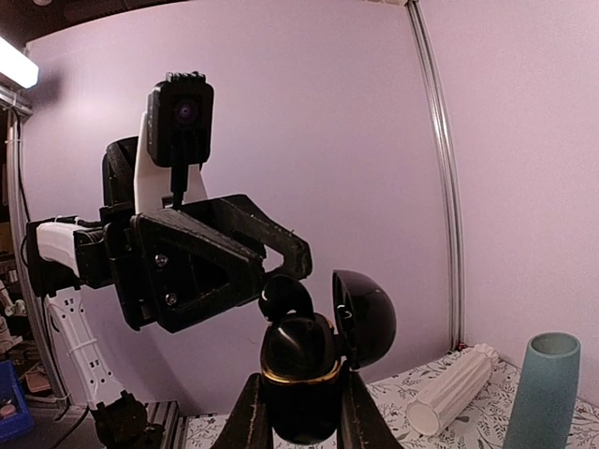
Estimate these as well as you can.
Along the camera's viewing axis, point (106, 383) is 381 millimeters out.
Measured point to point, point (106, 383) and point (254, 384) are 458 millimeters apart.
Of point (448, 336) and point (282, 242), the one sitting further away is point (448, 336).
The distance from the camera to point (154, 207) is 184 millimeters.
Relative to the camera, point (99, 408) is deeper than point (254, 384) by 274 millimeters.
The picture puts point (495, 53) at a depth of 512 millimeters.
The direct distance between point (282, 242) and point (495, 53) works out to 658 millimeters.
